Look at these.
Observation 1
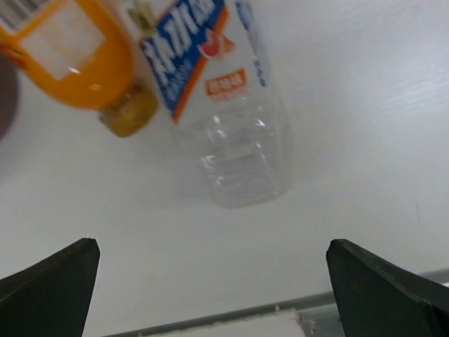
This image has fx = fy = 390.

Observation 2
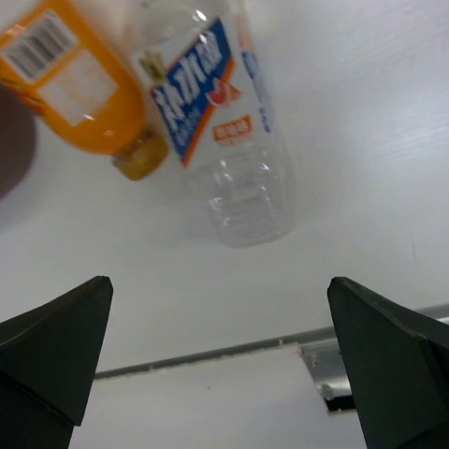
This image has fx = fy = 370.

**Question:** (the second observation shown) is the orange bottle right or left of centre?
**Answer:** Left.

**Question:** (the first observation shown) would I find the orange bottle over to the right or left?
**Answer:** Left.

